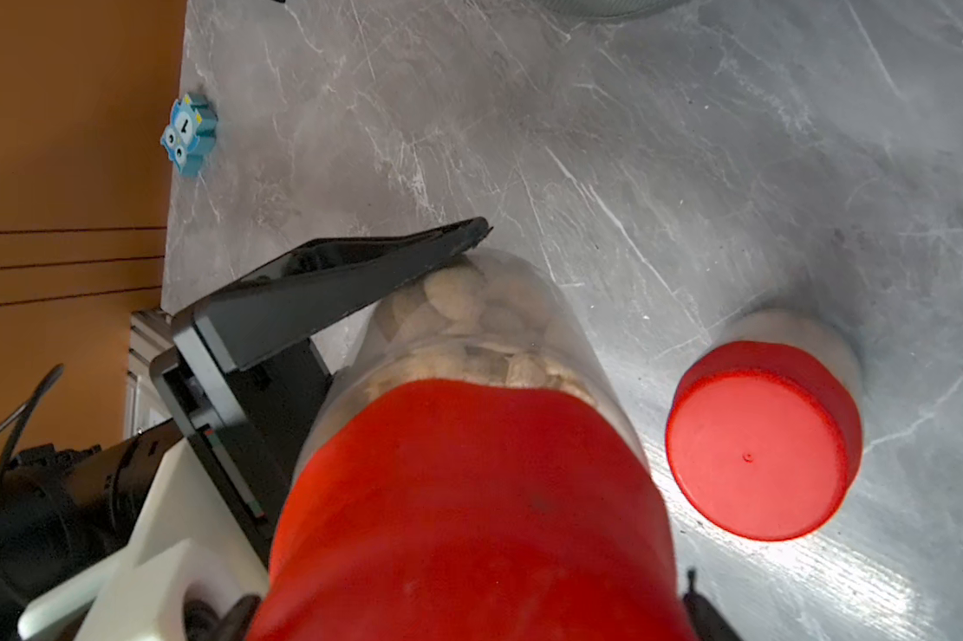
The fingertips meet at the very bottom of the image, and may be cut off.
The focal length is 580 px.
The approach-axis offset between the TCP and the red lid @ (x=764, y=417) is 116 millimetres.
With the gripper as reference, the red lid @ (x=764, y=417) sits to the right.
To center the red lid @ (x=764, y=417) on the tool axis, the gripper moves 109 millimetres to the right and 49 millimetres down.
